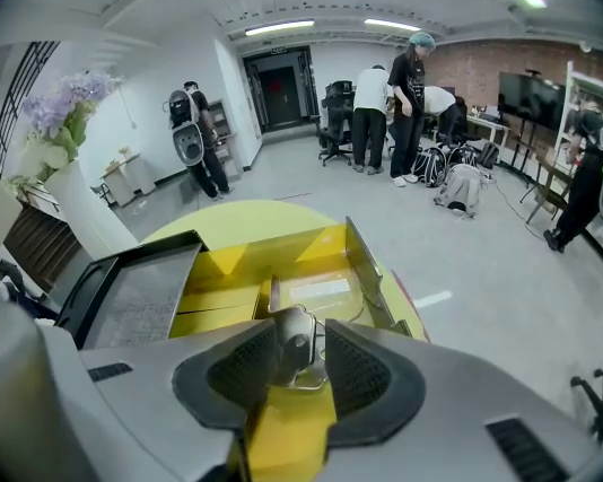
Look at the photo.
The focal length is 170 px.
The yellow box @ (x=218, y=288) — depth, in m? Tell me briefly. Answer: Its depth is about 0.20m.
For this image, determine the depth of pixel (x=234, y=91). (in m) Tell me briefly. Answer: Approximately 2.37m.
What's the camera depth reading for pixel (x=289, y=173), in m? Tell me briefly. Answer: The depth is 2.49m.
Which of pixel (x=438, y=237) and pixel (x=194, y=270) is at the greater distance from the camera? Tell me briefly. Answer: It would be pixel (x=438, y=237).
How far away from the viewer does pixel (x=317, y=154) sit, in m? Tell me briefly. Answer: Pixel (x=317, y=154) sits about 2.99m away.
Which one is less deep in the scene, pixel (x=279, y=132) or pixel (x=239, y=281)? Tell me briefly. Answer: Pretty sure it's pixel (x=239, y=281).
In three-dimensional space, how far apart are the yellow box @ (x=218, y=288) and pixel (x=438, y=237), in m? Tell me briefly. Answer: Around 1.50m.
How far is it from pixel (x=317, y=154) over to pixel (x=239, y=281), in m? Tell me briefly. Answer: Somewhere around 3.28m.
